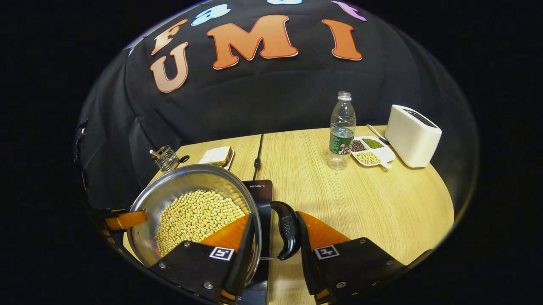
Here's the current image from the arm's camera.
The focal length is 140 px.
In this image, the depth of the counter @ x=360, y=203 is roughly 0.238m.
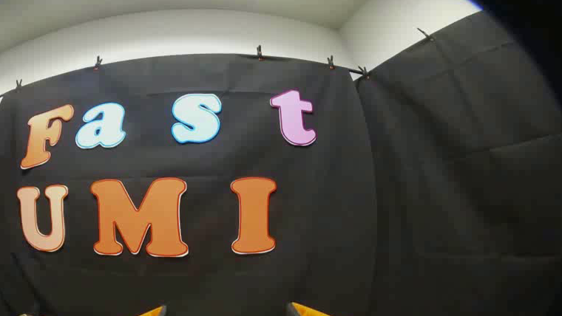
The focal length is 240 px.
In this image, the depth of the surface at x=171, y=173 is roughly 0.760m.
